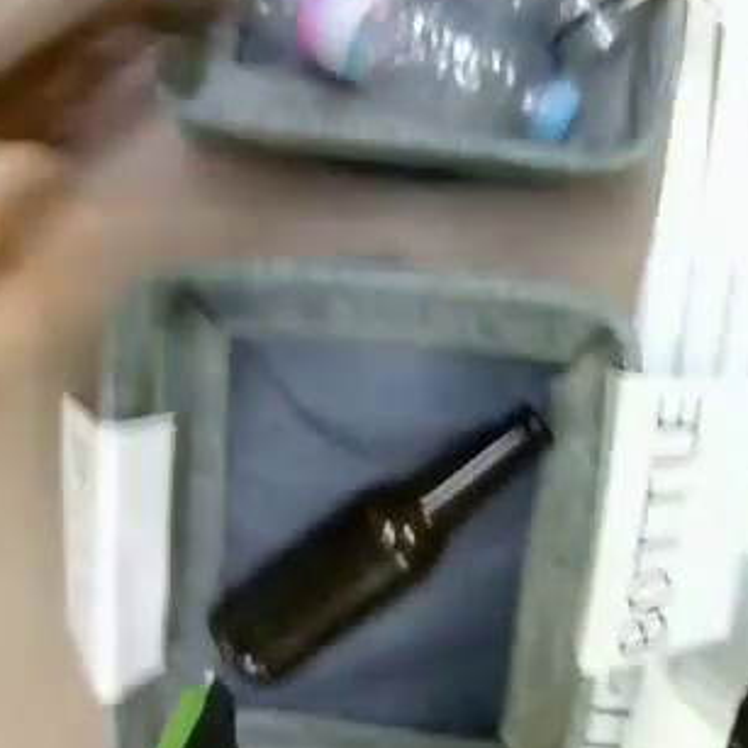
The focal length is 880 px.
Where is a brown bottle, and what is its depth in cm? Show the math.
Position in the image: (378, 544)
Endpoints: (221, 656), (546, 427)
Size in pixels = √((546 - 221)² + (656 - 427)²) = 398 px
True size ≈ 19.7 cm
Distance = focal length · true size / size in pixels = 880 · 19.7 / 398 = 43.6 cm
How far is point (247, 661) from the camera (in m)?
0.429
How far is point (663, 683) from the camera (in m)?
0.627
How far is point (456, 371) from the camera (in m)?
0.443
